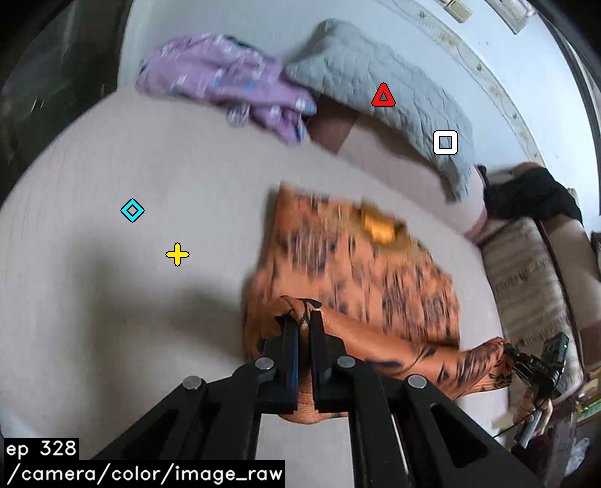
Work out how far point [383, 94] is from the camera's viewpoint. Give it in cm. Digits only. 39.0
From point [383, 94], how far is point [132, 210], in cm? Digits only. 52.8
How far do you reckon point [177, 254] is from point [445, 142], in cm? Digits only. 63.0
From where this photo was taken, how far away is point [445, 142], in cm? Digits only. 44.9
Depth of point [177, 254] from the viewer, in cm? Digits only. 25.9
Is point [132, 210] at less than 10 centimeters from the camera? no
